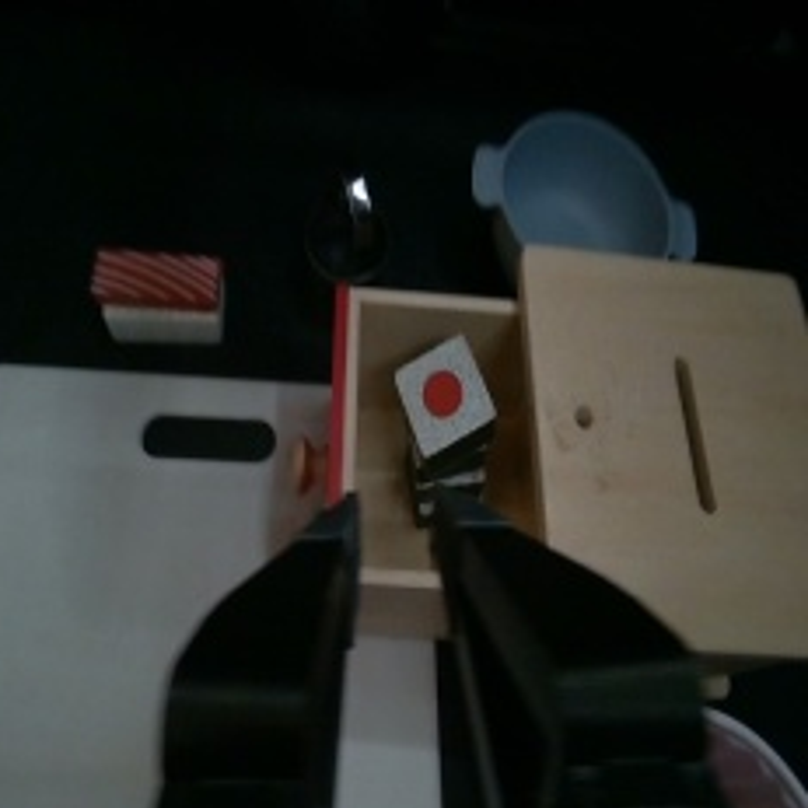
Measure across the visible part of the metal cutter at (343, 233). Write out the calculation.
Physical span ≈ 5.3 cm
Endpoints: (304, 250), (378, 219)
Apparent span = sqrt((378 - 304)^2 + (250 - 219)^2) = 80 px
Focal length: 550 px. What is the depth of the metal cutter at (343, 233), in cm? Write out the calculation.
Distance = focal length * physical span / apparent span = 550 * 5.3 / 80 = 36.4 cm
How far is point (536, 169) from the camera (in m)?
0.388
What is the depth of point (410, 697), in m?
0.298
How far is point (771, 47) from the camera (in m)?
0.486
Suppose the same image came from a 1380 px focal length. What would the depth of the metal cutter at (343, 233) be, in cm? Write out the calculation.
Distance = focal length * physical span / apparent span = 1380 * 5.3 / 80 = 91.4 cm
